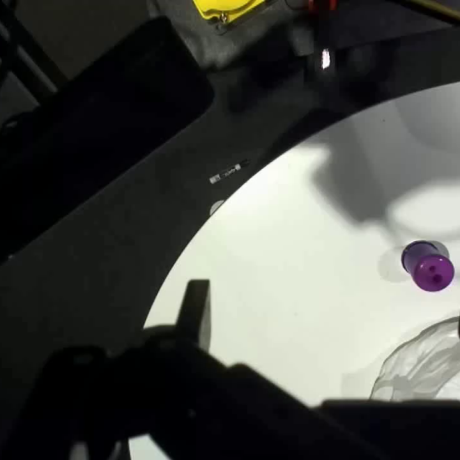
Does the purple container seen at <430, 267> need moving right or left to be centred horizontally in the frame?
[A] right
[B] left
B
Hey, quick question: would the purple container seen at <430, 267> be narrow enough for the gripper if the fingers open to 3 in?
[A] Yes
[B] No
A
